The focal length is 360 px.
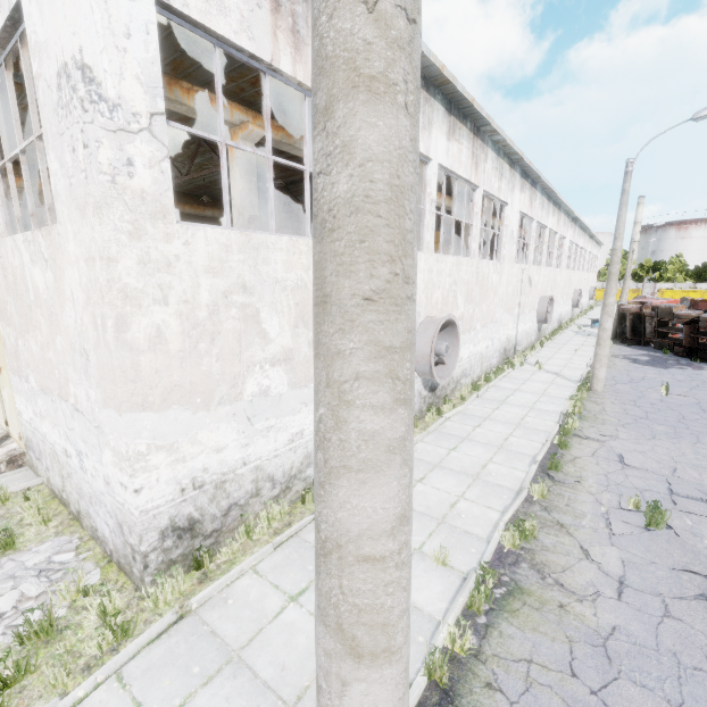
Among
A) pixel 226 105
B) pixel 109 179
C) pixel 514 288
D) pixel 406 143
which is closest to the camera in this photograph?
pixel 406 143

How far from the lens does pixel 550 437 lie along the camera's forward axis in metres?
10.6

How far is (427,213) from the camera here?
11.0 metres

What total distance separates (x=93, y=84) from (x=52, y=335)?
390cm

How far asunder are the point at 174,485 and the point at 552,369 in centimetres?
1863

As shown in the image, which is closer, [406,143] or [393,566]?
[406,143]

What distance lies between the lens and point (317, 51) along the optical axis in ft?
3.74

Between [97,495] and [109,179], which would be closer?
[109,179]

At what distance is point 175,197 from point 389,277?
2604 centimetres

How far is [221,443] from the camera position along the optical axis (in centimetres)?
602

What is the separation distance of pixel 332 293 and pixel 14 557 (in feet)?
27.5

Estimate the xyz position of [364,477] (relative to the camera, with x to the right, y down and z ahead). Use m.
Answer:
(0.04, 0.45, 1.32)

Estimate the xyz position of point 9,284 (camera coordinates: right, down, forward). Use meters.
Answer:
(-6.78, -1.36, 7.19)

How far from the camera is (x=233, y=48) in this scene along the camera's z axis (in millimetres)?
5507

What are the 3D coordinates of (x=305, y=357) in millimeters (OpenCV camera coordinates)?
(-979, 80, 7371)

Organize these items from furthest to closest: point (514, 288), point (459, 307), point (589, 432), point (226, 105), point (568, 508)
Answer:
1. point (514, 288)
2. point (459, 307)
3. point (589, 432)
4. point (226, 105)
5. point (568, 508)

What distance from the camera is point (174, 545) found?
18.3ft

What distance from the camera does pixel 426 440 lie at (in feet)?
34.9

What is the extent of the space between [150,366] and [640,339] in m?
30.9

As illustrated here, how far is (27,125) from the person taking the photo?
1327cm

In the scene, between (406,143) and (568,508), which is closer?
(406,143)

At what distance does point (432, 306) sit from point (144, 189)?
888cm

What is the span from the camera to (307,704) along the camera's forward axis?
13.2 feet
